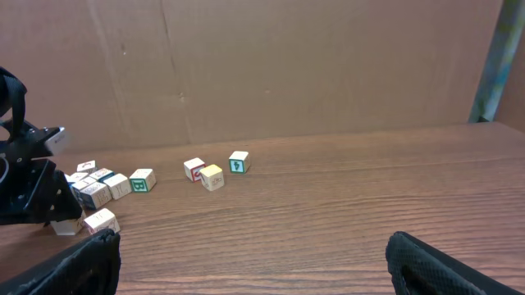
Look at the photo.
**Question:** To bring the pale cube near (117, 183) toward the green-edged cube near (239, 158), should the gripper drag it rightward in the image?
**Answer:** Yes

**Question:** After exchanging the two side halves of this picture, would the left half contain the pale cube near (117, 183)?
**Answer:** No

